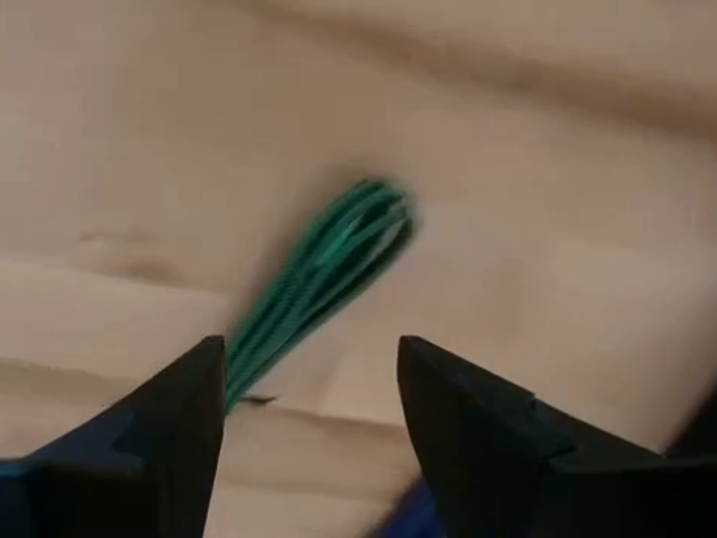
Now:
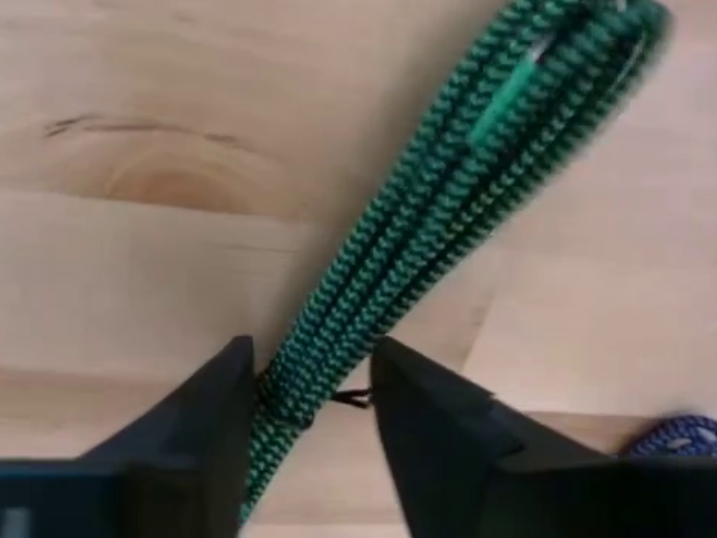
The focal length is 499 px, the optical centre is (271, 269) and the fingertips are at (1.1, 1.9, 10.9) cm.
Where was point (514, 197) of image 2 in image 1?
[346, 295]
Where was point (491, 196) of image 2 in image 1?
[332, 293]
